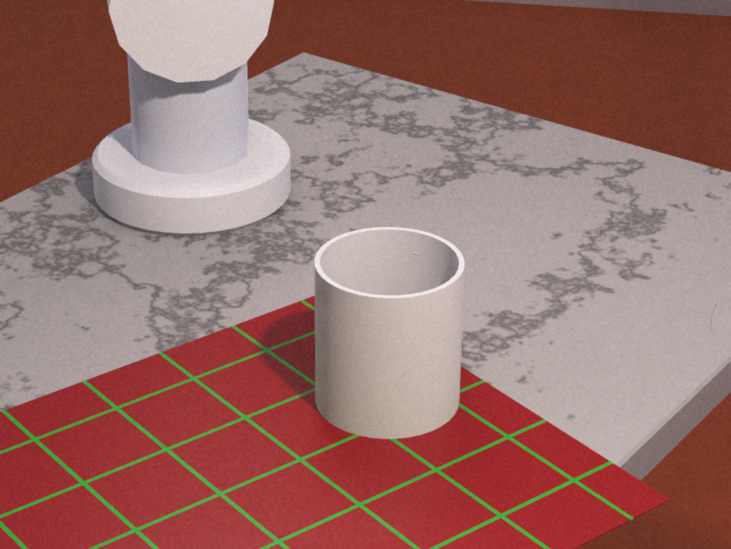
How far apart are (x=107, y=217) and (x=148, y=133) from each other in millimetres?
69

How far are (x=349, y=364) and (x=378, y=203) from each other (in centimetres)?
30.1

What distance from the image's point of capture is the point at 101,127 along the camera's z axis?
3.64 m

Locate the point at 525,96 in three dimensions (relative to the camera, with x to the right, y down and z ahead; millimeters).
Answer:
(330, -368, 3798)

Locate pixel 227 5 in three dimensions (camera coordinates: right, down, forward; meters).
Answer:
(-0.090, -0.176, 1.200)

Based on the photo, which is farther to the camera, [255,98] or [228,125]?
[255,98]

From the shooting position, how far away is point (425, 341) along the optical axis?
102.2cm

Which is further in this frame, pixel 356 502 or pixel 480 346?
pixel 480 346

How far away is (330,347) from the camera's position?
103.6 centimetres

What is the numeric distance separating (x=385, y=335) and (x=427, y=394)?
0.162ft

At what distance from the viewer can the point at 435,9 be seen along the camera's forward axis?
424.1 cm

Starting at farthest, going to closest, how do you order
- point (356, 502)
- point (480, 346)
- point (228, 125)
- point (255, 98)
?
1. point (255, 98)
2. point (228, 125)
3. point (480, 346)
4. point (356, 502)

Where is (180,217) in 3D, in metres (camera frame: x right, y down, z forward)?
(-0.126, -0.039, 1.255)

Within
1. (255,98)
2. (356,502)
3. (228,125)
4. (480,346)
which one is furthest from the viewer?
(255,98)

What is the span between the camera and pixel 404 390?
1032 mm

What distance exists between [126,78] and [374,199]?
262.2cm

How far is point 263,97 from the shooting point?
1480 mm

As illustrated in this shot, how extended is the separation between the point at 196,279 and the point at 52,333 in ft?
0.36

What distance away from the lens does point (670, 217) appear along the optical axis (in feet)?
4.25

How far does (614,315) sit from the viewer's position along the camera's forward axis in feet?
3.85

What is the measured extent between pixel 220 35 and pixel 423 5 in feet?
10.16

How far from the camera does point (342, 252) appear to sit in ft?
3.51
